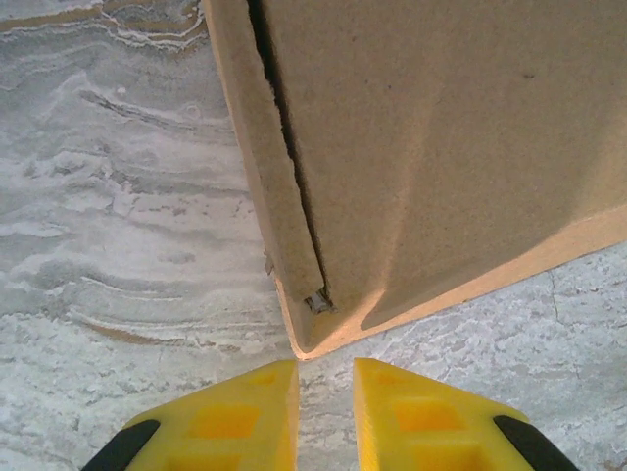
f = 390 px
the point at <191, 248> depth: 10.1 cm
the point at <26, 413> distance from the point at <512, 53>: 14.1 cm
the point at <385, 230> depth value: 8.5 cm
measured distance the point at <264, 272> to the point at <566, 297>: 10.9 cm
the point at <264, 272> camera range: 10.6 cm
direct distance the point at <191, 248>–the point at <385, 230>: 5.1 cm
